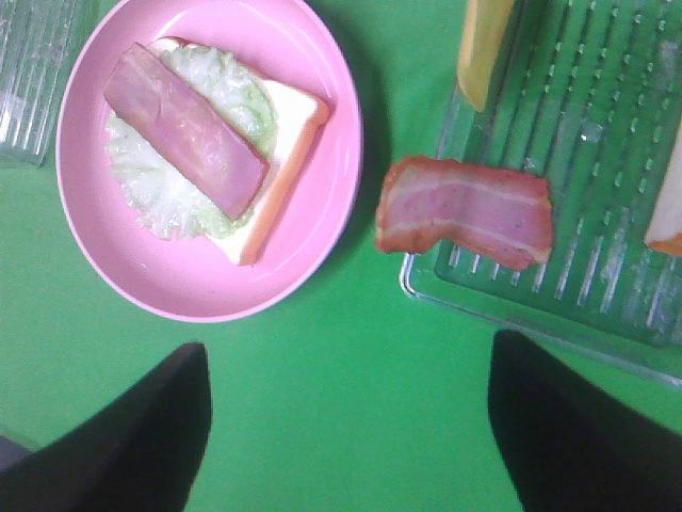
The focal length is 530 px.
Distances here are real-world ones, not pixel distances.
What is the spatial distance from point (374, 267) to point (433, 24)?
0.14m

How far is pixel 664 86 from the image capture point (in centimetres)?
26.2

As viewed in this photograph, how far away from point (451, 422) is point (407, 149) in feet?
0.51

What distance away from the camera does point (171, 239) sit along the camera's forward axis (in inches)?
12.97

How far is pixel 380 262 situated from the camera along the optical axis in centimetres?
30.9

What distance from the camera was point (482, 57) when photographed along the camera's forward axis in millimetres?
261

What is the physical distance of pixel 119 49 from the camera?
351mm

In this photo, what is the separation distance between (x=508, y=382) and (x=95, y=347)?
1.132 feet

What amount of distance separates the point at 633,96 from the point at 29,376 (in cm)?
43.5

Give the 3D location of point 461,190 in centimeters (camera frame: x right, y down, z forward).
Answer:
(6.3, -2.5, 27.9)

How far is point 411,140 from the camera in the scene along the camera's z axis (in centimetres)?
30.3

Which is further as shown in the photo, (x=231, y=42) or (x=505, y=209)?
(x=231, y=42)

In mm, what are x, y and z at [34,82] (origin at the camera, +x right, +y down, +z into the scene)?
(-227, -115, 399)

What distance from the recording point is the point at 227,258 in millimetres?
335

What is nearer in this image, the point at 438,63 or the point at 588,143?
the point at 588,143

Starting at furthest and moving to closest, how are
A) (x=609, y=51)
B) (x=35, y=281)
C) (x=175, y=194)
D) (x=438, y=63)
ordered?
1. (x=35, y=281)
2. (x=175, y=194)
3. (x=438, y=63)
4. (x=609, y=51)

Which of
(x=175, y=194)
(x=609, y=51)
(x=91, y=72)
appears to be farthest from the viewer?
(x=91, y=72)

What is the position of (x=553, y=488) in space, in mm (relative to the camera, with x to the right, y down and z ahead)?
(36, 42, 90)

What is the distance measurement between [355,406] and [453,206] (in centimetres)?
13.1

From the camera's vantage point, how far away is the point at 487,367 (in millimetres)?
288

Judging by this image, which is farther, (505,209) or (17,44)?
(17,44)

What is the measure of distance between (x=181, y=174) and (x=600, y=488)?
0.29m

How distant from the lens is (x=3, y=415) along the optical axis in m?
0.41
